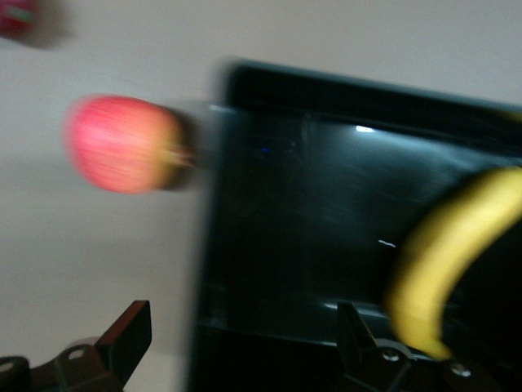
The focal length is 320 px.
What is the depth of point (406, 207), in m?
0.29
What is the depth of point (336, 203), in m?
0.29
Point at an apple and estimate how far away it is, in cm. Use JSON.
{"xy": [124, 140], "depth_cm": 21.5}
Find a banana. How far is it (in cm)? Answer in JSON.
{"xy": [461, 228], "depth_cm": 25.5}
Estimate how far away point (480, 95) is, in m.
0.27
